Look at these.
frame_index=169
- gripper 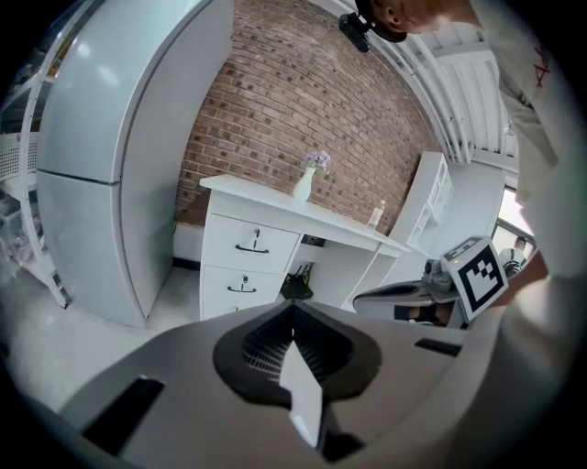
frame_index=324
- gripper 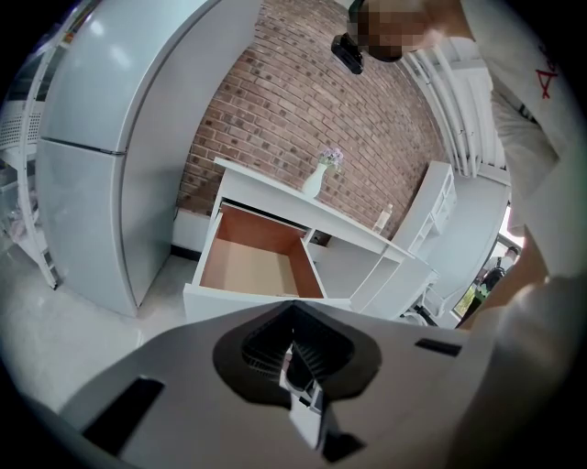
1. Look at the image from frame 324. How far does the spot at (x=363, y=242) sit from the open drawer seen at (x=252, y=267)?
50.1 cm
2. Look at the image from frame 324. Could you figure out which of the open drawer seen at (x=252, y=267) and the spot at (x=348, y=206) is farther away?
The spot at (x=348, y=206)
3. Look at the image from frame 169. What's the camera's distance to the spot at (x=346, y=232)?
58.0 cm
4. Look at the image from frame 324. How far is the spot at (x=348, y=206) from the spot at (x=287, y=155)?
67.8 cm
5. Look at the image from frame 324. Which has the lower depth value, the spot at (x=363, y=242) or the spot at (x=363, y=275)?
The spot at (x=363, y=242)
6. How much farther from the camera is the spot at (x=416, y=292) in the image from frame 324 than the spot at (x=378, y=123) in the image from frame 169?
16.5 cm
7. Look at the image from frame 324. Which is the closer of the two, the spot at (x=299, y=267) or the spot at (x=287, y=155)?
The spot at (x=299, y=267)
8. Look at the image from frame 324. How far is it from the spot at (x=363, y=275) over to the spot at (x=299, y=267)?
55.3 cm
